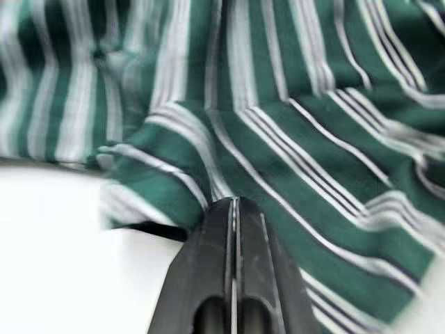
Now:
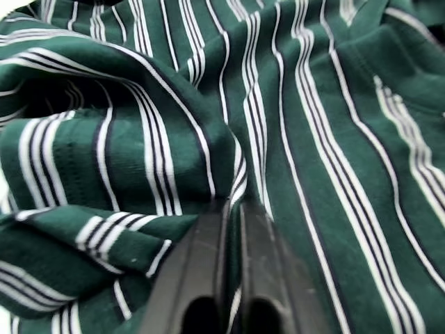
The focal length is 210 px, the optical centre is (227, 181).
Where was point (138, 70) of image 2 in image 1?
moved
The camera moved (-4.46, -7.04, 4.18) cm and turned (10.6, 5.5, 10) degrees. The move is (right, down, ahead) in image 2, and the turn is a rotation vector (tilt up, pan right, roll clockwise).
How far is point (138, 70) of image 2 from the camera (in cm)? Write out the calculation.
Same point in image 1: it moved, so can't triangulate
Depth ≈ 8.1 cm
